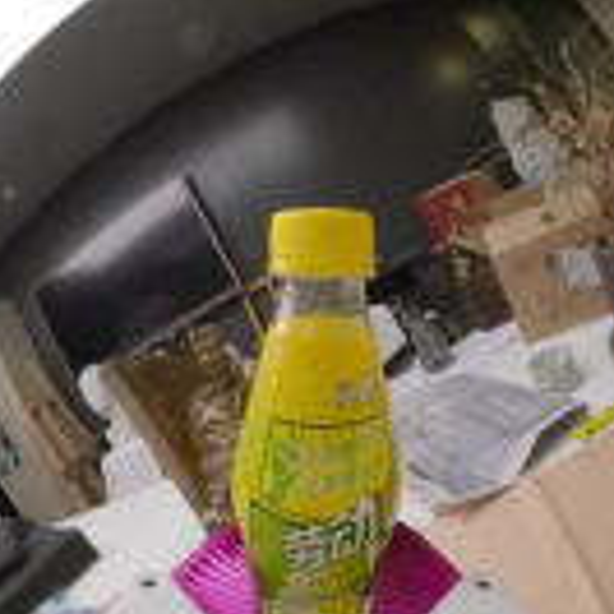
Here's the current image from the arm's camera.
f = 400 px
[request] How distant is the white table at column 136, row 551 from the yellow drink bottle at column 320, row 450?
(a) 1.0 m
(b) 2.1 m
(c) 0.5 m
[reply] a
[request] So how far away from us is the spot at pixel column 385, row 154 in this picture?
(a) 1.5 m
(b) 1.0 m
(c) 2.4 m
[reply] c
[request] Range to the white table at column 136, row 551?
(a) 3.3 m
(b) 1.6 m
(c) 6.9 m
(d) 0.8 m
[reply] d
